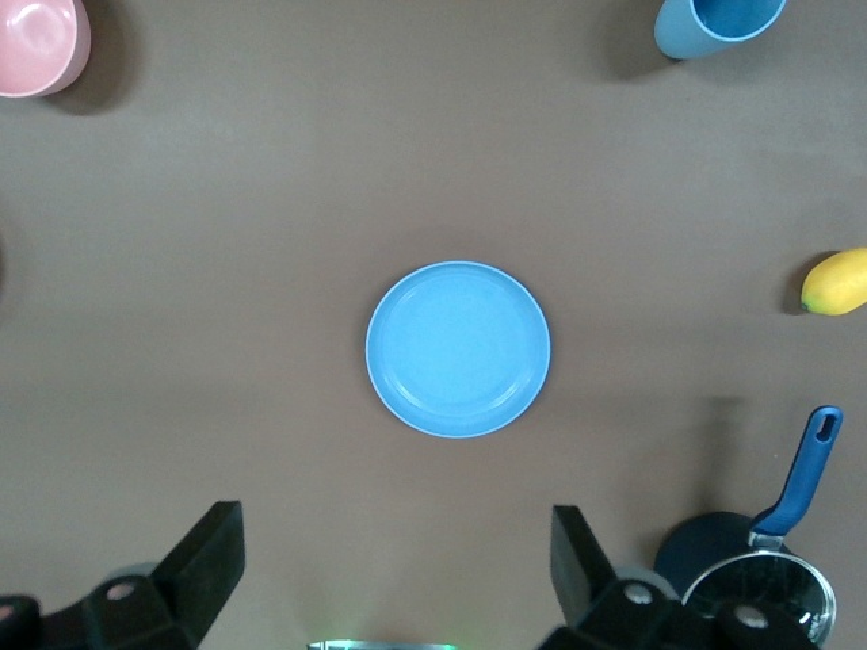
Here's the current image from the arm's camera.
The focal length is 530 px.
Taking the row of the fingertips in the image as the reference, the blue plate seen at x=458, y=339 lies above it.
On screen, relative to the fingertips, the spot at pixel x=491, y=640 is lower.
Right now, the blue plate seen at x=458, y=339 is 41.9 centimeters from the gripper tips.
